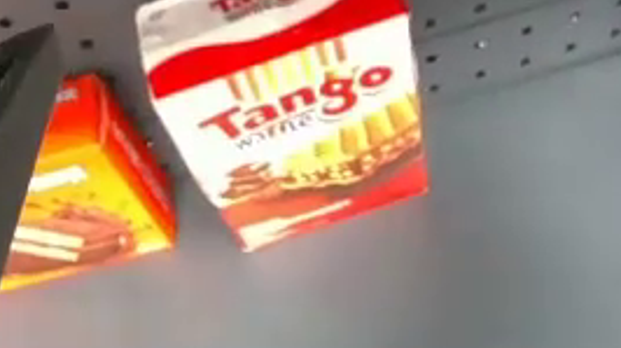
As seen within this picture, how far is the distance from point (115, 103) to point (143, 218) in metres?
0.058

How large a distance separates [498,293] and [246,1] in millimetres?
177

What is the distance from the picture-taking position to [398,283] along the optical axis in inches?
14.53

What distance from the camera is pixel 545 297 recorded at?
0.355 metres

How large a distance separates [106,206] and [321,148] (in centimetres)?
10.3

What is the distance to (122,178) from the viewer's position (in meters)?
0.339

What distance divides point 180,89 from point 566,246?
0.200 meters

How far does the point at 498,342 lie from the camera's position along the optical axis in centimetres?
34.8

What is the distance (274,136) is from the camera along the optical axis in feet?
1.038

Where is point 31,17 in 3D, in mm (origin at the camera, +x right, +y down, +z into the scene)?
(-112, -63, 303)

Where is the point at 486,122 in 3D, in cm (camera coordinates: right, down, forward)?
(9.4, -2.8, 40.9)

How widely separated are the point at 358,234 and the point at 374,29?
0.136 m

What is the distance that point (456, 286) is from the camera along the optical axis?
0.364 meters

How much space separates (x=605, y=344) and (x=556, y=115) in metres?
0.122

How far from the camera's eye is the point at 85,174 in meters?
0.330

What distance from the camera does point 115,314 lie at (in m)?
0.384

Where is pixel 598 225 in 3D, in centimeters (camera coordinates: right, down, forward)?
(13.7, 2.3, 37.0)

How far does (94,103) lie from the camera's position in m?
0.328
